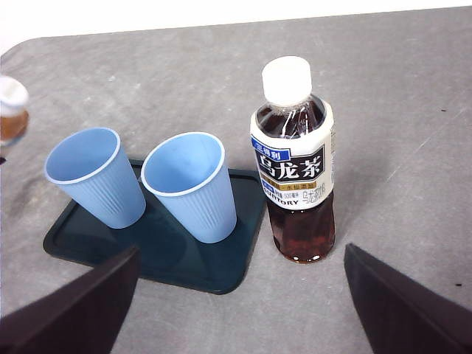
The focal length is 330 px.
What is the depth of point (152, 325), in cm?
33.4
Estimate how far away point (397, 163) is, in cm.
40.5
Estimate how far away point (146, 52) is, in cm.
72.5
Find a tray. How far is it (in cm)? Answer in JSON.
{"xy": [178, 259], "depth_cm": 37.1}
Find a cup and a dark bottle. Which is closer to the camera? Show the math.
Cup: at (87, 165), depth: about 39.8 cm
Dark bottle: at (292, 133), depth: about 22.0 cm
Comparison: 22.0 < 39.8
Answer: dark bottle
